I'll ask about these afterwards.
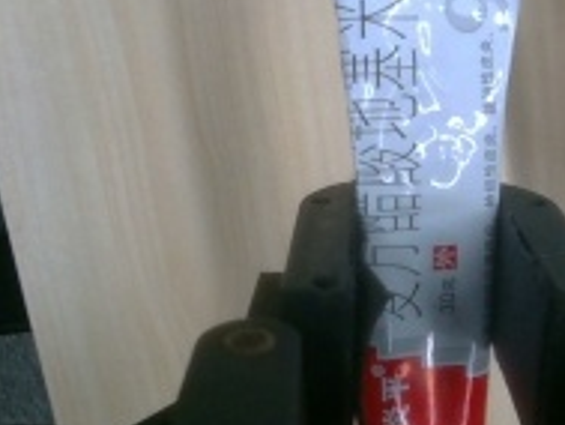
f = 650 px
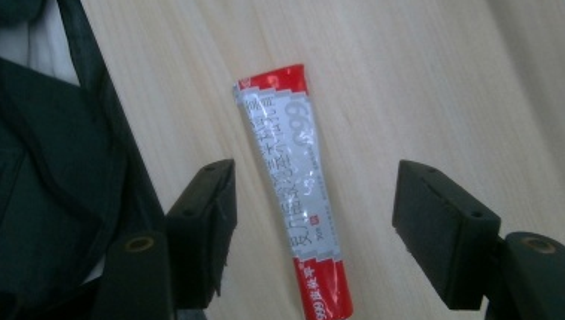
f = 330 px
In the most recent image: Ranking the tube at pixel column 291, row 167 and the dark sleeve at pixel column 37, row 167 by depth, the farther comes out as the dark sleeve.
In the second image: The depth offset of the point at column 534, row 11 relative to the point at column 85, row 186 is -7 centimetres.
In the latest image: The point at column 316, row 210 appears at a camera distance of 13 centimetres.
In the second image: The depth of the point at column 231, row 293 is 14 centimetres.
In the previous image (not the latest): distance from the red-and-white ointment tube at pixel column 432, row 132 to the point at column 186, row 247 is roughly 17 centimetres
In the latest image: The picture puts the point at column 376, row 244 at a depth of 15 centimetres.
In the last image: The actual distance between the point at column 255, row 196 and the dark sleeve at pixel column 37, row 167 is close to 17 centimetres.
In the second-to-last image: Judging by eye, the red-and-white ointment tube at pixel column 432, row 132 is 8 centimetres from the camera.
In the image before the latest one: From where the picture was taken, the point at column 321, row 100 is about 23 centimetres away.
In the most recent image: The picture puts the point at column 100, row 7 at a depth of 15 centimetres.
